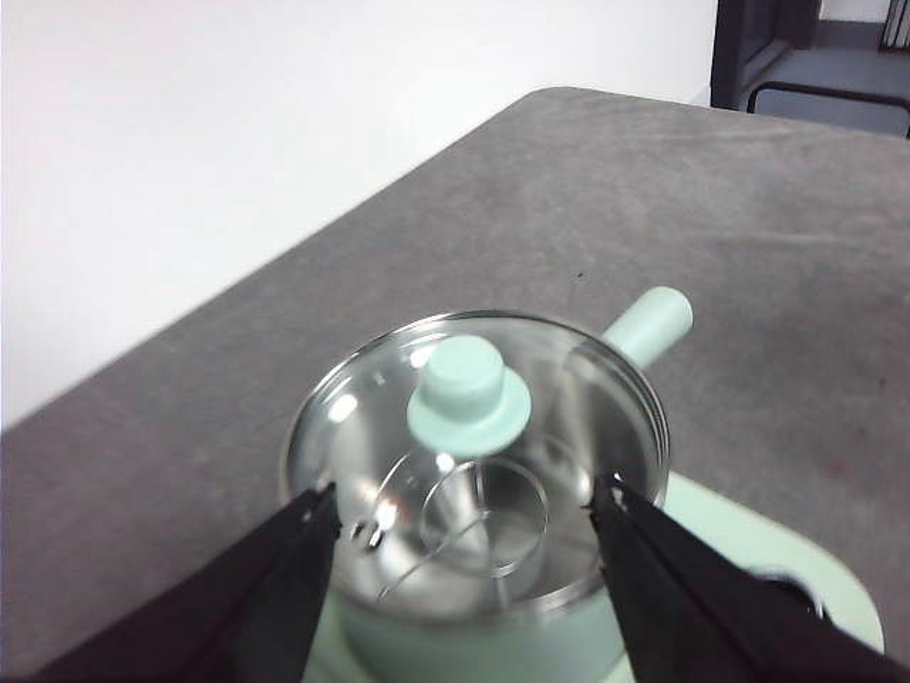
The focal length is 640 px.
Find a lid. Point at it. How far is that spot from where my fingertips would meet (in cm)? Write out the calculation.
Where the fingertips would meet: at (470, 497), depth: about 12.3 cm
Lid: at (462, 434), depth: about 24.7 cm
Ahead = object depth - fingertip depth = 24.7 - 12.3 = 12.4 cm
Right of the fingertips: about -0.2 cm
Down from the fingertips: about 0.6 cm
Distance = sqrt(ahead^2 + right^2 + down^2) = sqrt(12.4^2 + (-0.2)^2 + 0.6^2) = 12.4 cm
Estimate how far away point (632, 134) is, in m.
0.785
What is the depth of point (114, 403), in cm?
52.9
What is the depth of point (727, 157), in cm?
71.3
